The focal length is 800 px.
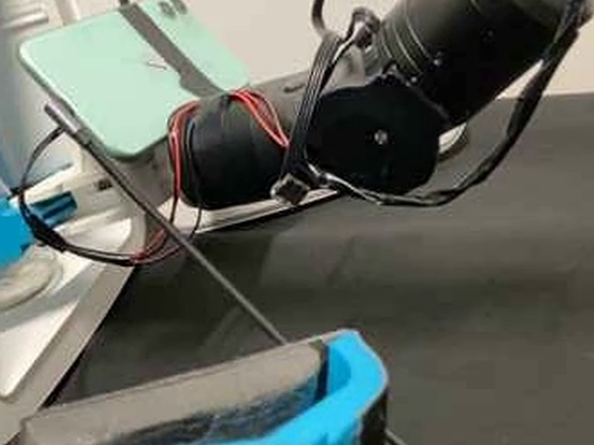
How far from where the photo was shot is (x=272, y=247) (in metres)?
0.581

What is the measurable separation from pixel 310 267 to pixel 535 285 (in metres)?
0.147

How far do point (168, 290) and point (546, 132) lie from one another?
0.326m

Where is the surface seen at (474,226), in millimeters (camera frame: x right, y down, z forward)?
(117, 3, 542)

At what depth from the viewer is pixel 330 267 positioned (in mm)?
534

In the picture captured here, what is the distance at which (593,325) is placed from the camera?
1.369ft

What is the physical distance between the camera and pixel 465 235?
53.4cm

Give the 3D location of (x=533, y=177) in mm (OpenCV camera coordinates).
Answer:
(167, -31, 590)

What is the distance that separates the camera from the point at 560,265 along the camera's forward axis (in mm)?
475

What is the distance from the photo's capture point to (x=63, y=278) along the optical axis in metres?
0.545

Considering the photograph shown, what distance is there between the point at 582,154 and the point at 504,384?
0.272 m

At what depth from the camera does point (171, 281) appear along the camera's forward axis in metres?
0.566

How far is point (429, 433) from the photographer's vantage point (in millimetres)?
368

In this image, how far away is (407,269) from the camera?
1.671ft

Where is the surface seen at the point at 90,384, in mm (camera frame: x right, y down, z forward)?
(-122, 96, 466)
